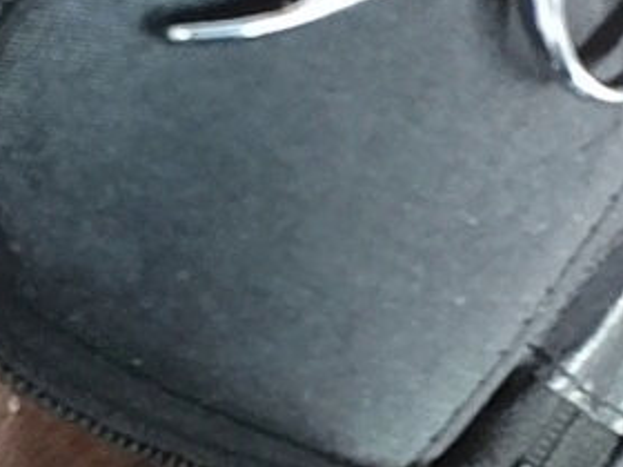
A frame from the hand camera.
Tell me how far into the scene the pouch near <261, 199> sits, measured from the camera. I'd say 3.5 inches.
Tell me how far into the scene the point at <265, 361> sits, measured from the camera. I'd say 3.8 inches.
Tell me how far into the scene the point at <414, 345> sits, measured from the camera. I'd say 4.1 inches.
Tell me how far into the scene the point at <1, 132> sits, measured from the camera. I'd say 3.0 inches.
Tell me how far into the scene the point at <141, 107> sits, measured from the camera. I'd say 3.2 inches.
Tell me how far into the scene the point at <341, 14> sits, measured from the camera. I'd say 3.3 inches.
